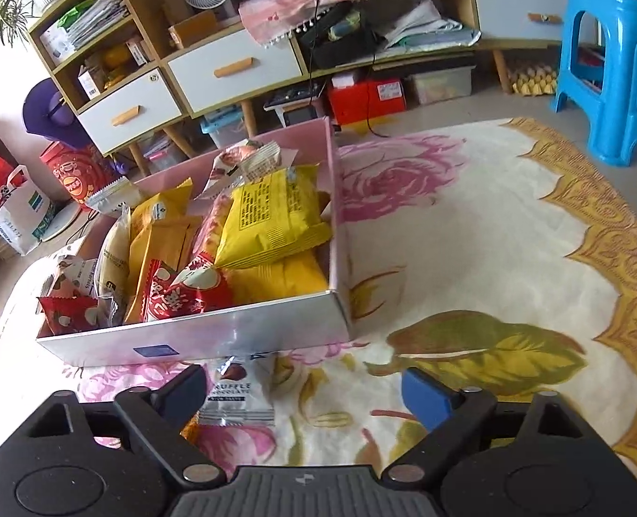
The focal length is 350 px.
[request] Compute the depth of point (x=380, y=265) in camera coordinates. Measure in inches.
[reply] Approximately 8.8 in.
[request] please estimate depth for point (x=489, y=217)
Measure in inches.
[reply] Maybe 8.8 in.
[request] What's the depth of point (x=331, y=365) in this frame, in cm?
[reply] Maybe 18.5 cm.
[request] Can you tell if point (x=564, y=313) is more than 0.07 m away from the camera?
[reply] Yes.
